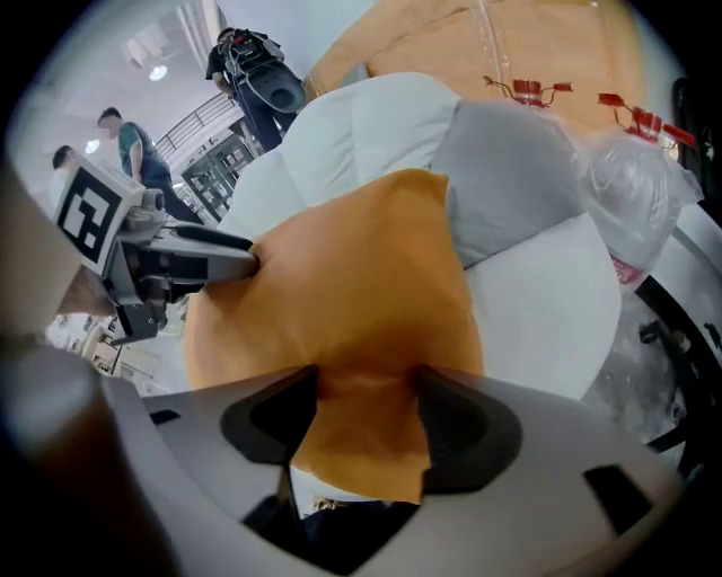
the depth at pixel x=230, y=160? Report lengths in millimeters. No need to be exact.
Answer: ~1607 mm
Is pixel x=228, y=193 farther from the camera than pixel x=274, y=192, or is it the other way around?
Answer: pixel x=228, y=193
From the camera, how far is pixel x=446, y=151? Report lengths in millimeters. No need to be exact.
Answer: ~223 mm
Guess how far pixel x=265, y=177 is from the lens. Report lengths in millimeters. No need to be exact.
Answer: ~394 mm
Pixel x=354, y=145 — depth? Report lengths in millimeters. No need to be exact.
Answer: ~319 mm
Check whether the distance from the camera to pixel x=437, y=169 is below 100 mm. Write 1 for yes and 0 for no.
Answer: 0
